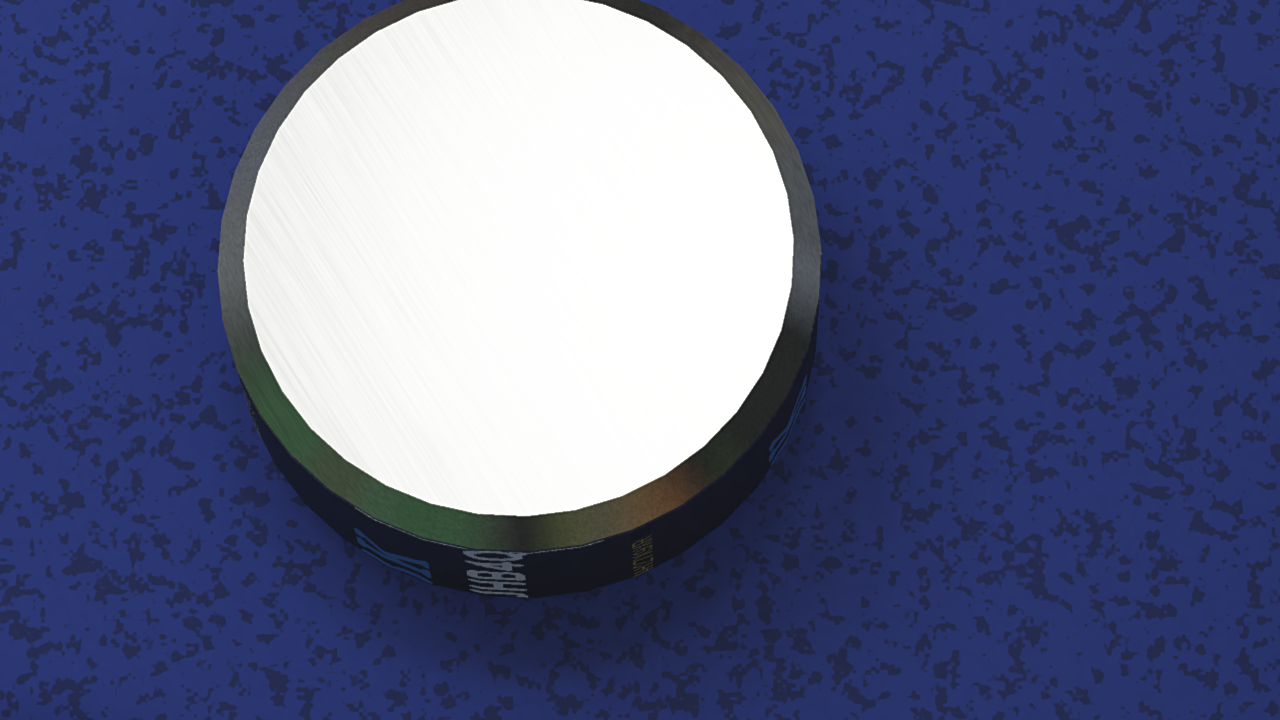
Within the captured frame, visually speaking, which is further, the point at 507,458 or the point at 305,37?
the point at 305,37

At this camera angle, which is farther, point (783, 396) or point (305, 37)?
point (305, 37)

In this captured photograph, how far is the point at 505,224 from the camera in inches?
27.66

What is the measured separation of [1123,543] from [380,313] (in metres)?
0.11

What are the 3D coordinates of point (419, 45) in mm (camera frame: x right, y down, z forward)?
(-31, -45, 710)

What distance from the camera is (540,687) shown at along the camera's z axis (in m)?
0.72

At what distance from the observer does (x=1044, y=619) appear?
72.1cm

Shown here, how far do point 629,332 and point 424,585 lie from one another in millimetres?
54

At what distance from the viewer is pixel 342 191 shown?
2.310ft

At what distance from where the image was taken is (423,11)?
71.2cm

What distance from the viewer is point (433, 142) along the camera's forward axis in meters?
0.71

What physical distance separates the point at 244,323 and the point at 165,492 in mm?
40

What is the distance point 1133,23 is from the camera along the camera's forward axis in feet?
2.45

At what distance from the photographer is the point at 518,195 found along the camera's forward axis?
0.70 meters

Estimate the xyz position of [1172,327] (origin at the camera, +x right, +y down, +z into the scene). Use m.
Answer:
(0.078, -0.005, 0.734)

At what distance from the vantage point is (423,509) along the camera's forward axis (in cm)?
69.2

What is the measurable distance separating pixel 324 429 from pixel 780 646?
0.08 metres

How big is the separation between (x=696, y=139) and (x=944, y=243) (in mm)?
51

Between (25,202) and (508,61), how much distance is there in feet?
0.27

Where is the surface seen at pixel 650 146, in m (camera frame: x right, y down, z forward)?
(0.001, -0.030, 0.706)
